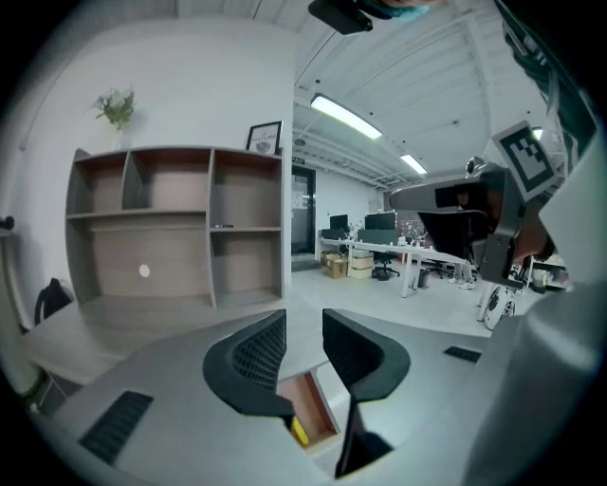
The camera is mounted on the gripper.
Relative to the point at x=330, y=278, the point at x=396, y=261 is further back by 1.34 metres.
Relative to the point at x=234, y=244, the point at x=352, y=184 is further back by 3.77 metres.
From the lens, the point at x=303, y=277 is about 2.91 metres away.
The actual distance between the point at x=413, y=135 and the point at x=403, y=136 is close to 0.19 metres.
